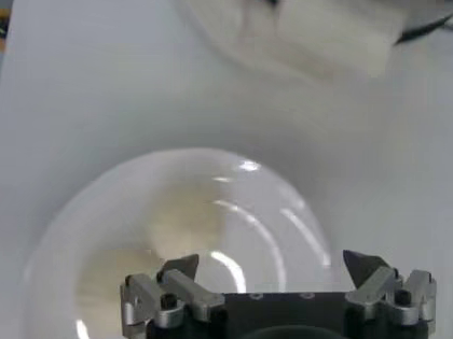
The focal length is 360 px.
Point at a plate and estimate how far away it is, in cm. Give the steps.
Pixel: (186, 201)
Opposite edges: (24, 309), (299, 196)
Size in the image = √((299 - 24)² + (309 - 196)²) = 297 px
Actual size ≈ 28.3 cm
Depth = focal length × actual size / size in the image = 360 × 28.3 / 297 = 34.3 cm
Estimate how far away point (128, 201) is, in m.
0.349
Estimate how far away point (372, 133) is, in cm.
45.4
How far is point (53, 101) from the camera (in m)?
0.339
